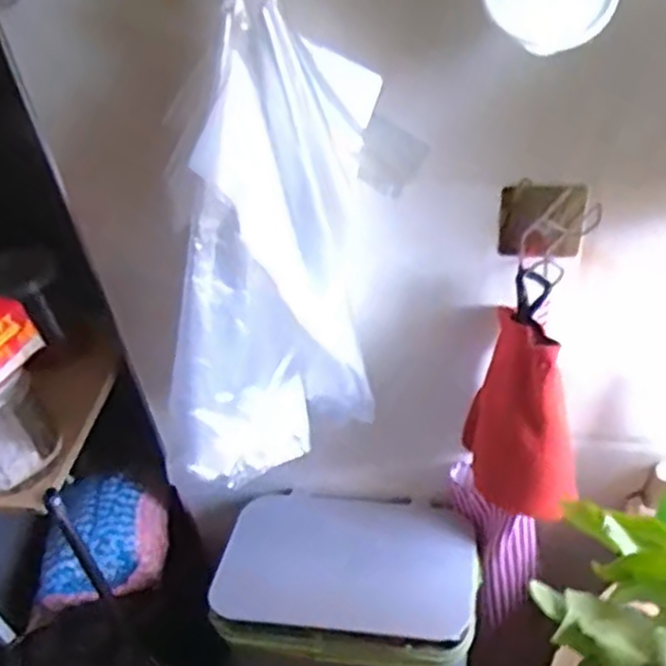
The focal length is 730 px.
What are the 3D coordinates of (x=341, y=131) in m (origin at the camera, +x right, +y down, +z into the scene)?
(0.007, -0.141, 0.522)

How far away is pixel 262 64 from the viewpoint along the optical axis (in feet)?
1.632

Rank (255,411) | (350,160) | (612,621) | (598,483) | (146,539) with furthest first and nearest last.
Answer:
(146,539) > (598,483) > (255,411) > (350,160) > (612,621)

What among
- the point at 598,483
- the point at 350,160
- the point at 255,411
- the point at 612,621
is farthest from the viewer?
the point at 598,483

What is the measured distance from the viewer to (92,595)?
94.5cm

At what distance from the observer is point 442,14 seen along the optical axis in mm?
523

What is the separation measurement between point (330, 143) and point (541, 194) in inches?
7.11

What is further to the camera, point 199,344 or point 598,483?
point 598,483

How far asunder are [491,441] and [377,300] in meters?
0.169

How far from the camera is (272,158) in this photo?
0.522m

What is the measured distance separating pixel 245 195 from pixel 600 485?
51.5 centimetres

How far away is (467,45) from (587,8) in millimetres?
103

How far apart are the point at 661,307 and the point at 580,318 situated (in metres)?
0.068

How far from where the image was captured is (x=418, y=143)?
58.0 cm

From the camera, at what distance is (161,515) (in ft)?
3.353

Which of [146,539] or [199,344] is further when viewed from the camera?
[146,539]

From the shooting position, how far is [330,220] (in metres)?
0.551

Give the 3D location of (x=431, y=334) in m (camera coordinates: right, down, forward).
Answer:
(0.098, 0.002, 0.719)

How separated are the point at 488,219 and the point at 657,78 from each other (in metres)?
0.160

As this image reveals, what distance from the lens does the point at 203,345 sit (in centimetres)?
55.7

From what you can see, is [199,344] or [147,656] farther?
[147,656]

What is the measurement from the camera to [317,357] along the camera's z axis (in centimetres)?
68.2

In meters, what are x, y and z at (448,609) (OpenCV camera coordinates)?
(0.119, 0.284, 0.730)
